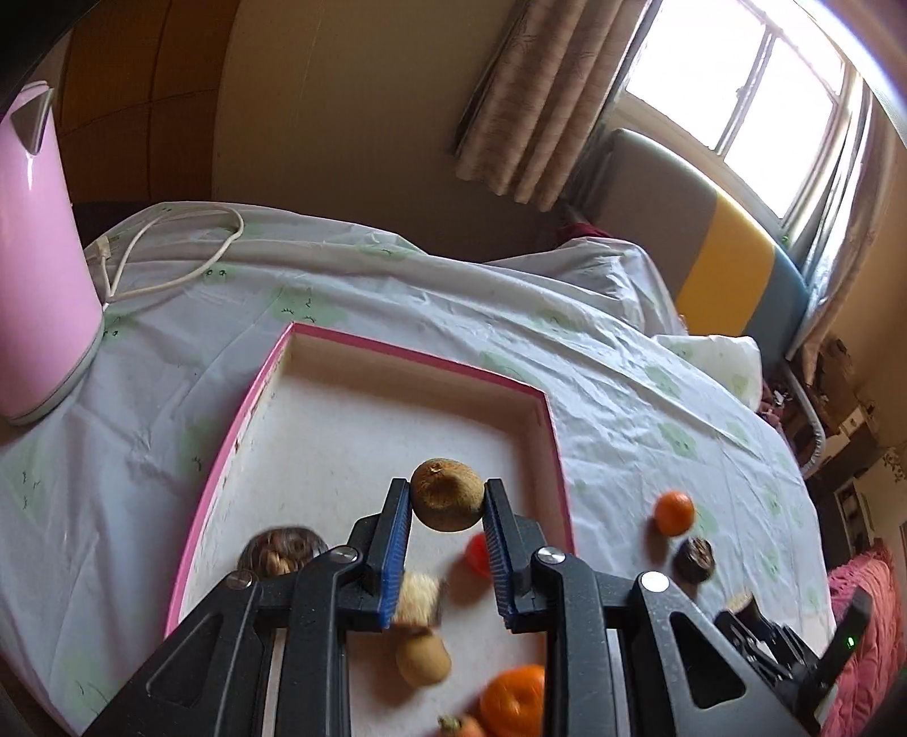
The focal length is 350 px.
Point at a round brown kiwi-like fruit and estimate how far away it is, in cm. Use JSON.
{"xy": [448, 492], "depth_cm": 10.7}
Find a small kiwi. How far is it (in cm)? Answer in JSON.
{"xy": [424, 658], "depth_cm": 11.6}
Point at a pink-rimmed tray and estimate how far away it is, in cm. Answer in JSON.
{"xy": [420, 359], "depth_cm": 22.9}
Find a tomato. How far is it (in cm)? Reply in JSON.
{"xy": [478, 557], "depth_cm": 16.2}
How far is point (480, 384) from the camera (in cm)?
24.1
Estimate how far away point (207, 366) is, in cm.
20.0
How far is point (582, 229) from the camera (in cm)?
73.9
